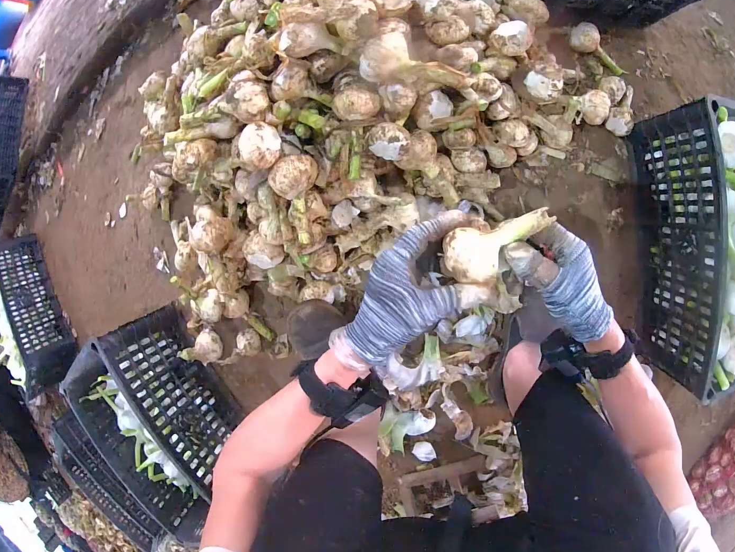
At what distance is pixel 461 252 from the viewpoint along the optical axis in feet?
0.84

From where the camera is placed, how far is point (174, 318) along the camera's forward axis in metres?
0.57

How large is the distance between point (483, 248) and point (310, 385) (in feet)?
0.66

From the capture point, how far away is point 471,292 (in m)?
0.25

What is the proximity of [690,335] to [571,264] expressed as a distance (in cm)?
32.9

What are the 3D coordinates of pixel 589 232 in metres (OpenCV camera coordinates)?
(0.370, -0.076, 0.454)

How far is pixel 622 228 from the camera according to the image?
0.43m

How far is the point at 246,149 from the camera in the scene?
0.31 meters

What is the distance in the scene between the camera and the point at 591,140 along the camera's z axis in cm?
41.5

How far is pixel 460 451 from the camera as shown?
0.56 meters

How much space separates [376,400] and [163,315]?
0.46m

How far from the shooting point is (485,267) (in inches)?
10.05

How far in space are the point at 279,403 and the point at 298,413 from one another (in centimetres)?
2.1

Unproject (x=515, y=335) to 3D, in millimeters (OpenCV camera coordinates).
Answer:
(225, 91, 456)

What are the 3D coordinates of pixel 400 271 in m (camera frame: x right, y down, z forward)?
(0.028, -0.004, 0.270)

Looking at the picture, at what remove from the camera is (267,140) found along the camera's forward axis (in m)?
0.32
